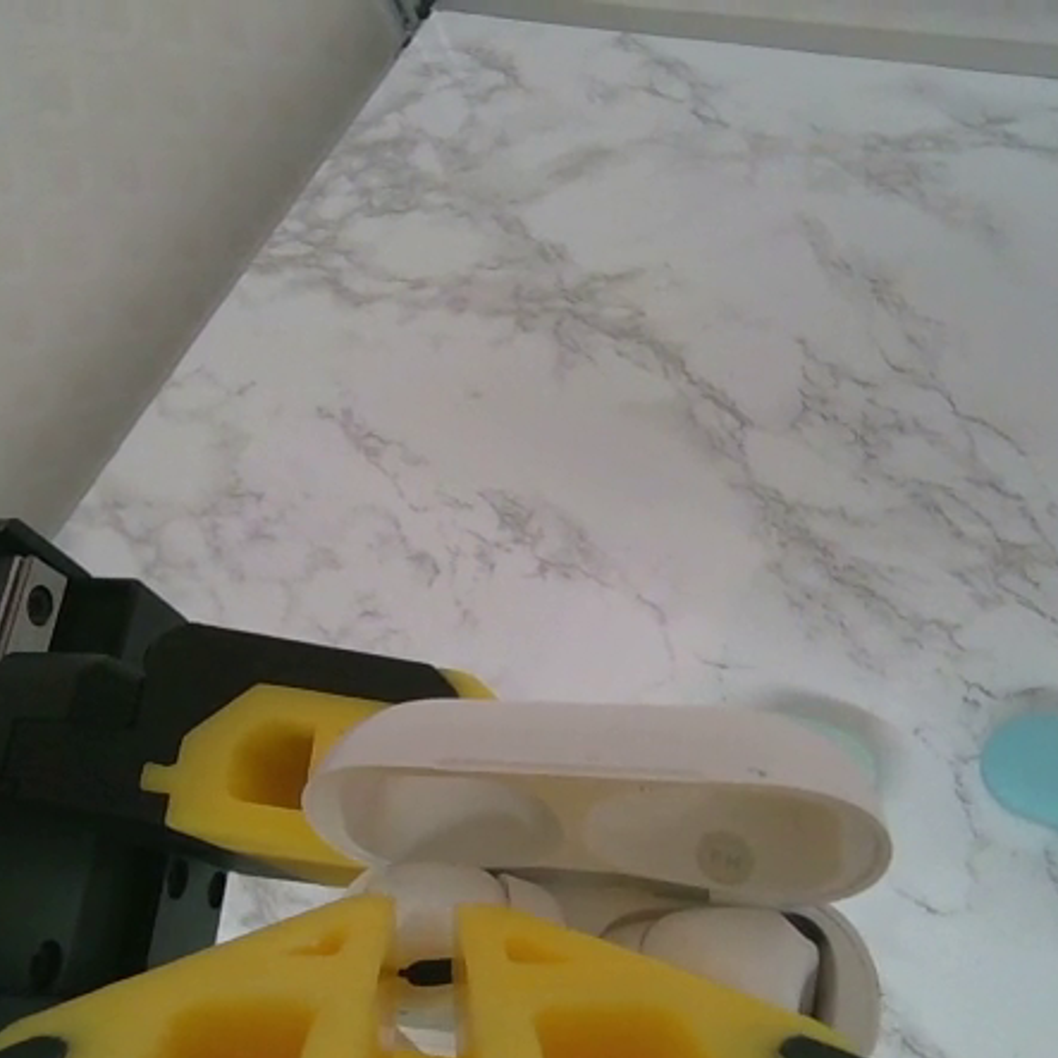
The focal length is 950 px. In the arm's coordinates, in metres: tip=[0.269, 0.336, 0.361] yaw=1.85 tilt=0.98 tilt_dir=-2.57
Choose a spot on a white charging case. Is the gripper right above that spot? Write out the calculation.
White charging case: at (612, 779)
Going straight down, the gripper lands at: (457, 946)
Error right in the picture ≈ 0.020 m
Error up in the picture ≈ 0.014 m
Picture right, in the arm's axes = (cos(yaw), sin(yaw)) = (cos(1.85), sin(1.85)) = (-0.276, 0.961)
Picture up, in the arm's axes = (-sin(yaw), cos(yaw)) = (-0.961, -0.276)
Move = error right × picture right + error up × picture up = 0.020 × (-0.276, 0.961) + 0.014 × (-0.961, -0.276) = (-0.019, 0.015) m
Target = tip + move = (0.269, 0.336) + (-0.019, 0.015) = (0.250, 0.351) m
Length of the move = √((-0.019)² + 0.015²) = 0.024 m
Lined up (within 0.02 m)? 0.024 ≥ 0.02, so no
